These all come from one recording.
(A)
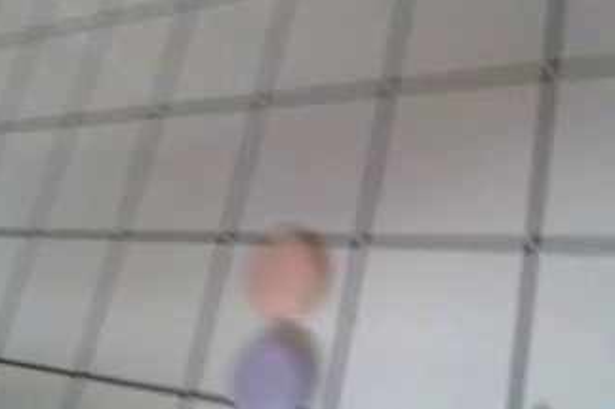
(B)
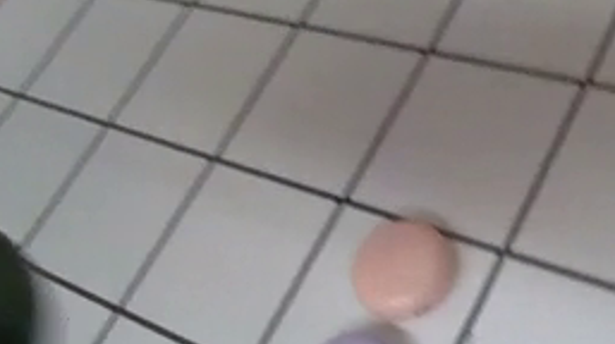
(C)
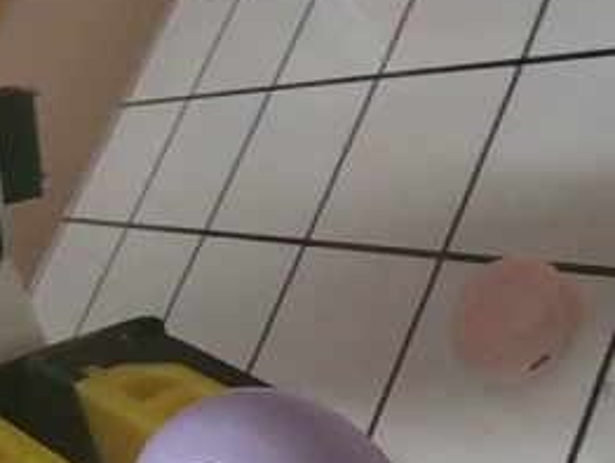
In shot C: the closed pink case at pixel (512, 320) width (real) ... 46 mm
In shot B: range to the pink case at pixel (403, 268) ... 442 mm
